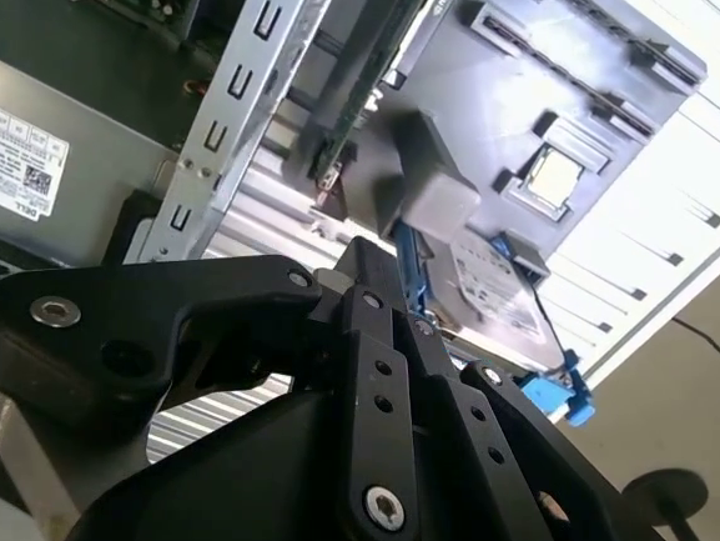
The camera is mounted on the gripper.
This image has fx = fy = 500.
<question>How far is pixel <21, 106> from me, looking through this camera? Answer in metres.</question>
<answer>0.19 m.</answer>
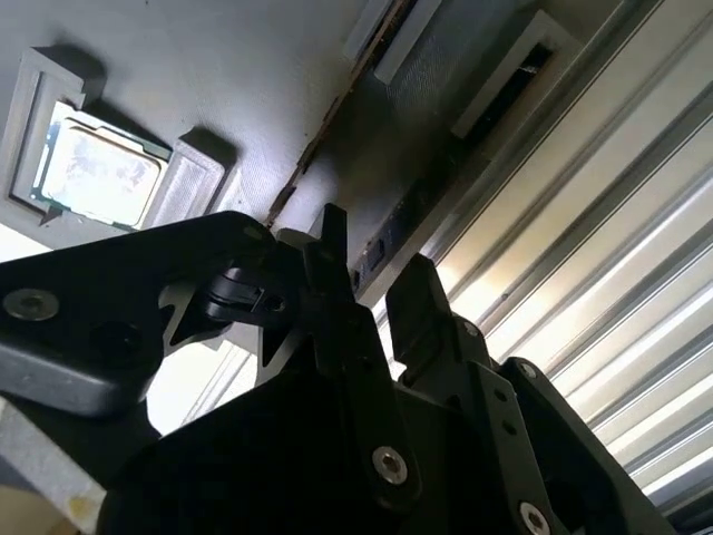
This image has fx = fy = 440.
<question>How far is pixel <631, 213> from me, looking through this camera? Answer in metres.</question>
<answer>0.16 m.</answer>
